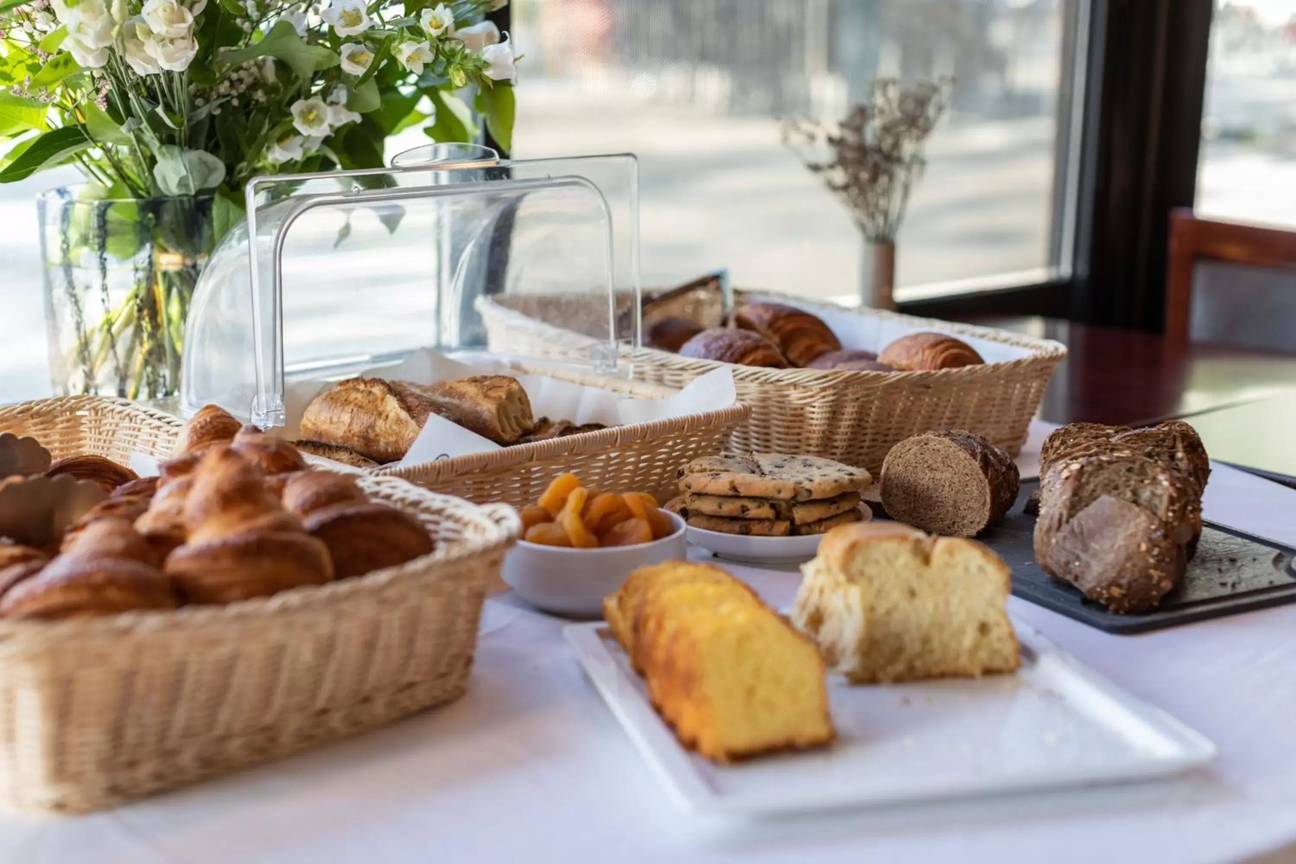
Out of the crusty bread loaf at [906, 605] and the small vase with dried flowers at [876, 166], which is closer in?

Pretty sure it's the crusty bread loaf.

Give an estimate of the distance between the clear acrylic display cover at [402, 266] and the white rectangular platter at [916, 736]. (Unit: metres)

About 0.71 metres, straight-line.

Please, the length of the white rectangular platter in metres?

It comes to about 0.31 metres.

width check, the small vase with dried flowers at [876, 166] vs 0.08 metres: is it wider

yes

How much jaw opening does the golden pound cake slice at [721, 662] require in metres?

Probably around 0.08 metres.

